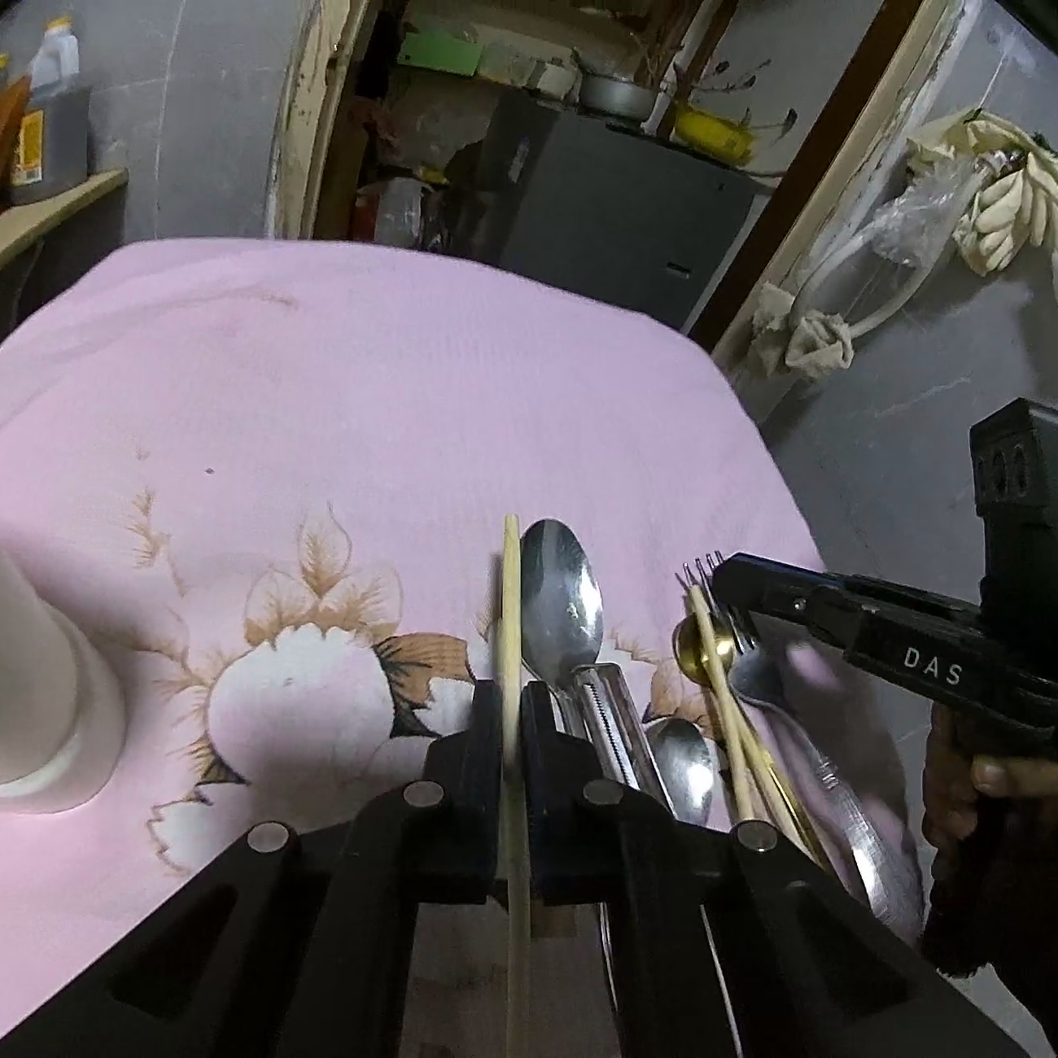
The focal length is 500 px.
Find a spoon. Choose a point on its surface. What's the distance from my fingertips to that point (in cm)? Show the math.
Where the fingertips would meet: at (508, 697), depth ≈ 13.1 cm
Spoon: at (559, 589), depth ≈ 16.1 cm
Forward = object depth - fingertip depth = 16.1 - 13.1 = 3.0 cm
Right of the fingertips ≈ 1.6 cm
Down from the fingertips ≈ -2.7 cm
Straight-line distance = sqrt(forward^2 + right^2 + down^2) = sqrt(3.0^2 + 1.6^2 + (-2.7)^2) = 4.3 cm
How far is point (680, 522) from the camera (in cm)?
22.1
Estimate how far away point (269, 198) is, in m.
0.433
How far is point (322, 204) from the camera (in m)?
1.052
